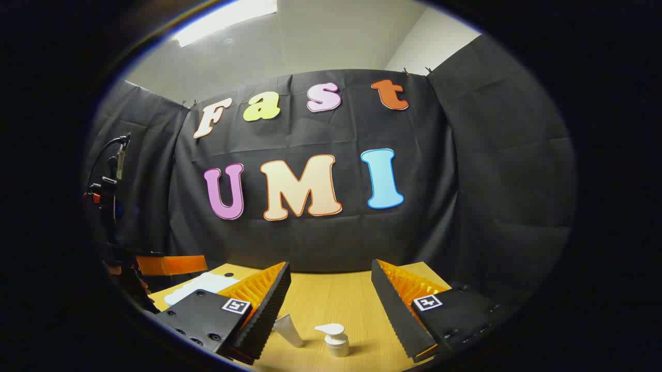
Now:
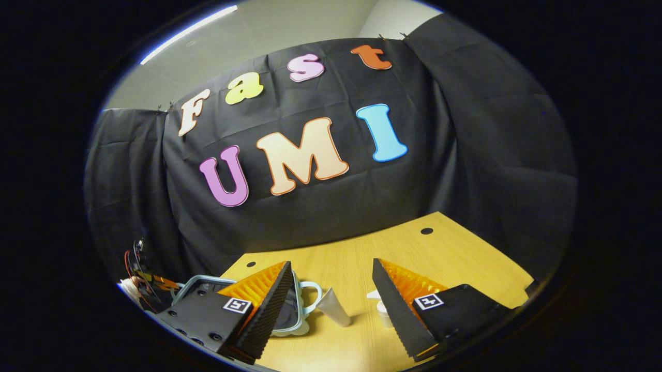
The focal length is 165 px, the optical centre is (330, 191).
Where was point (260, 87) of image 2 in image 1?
[277, 109]
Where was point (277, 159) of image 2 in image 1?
[276, 187]
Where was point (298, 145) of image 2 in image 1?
[298, 178]
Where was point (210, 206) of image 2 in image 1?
[205, 213]
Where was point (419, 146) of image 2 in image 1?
[416, 197]
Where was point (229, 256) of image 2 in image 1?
[211, 261]
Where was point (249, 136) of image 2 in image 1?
[256, 157]
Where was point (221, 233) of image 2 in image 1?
[209, 240]
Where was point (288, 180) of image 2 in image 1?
[282, 209]
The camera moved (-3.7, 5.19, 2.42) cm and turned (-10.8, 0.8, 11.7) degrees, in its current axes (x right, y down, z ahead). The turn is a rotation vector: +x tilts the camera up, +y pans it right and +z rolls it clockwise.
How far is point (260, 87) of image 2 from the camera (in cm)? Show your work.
Match in image 1: (277, 109)
Lens distortion: too large to triangulate
Estimated depth ≈ 61.6 cm
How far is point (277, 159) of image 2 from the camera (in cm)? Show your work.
Match in image 1: (276, 187)
Lens distortion: small
Without the rotation = (276, 187) rotated by (10.8, -0.8, -11.7) degrees = (270, 167)
Parallax in y = 167 - 159 = 8 px, too small to triangulate
Estimated depth ≈ 68.2 cm
